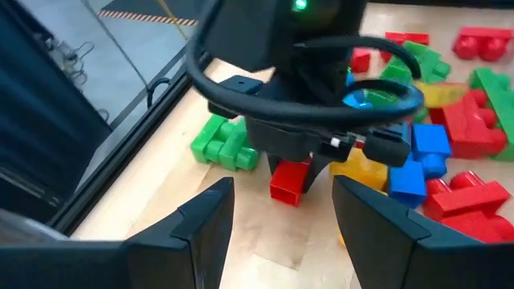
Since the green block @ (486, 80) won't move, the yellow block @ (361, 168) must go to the right in the image to meet it.
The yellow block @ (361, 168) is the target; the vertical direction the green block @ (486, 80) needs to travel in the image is down.
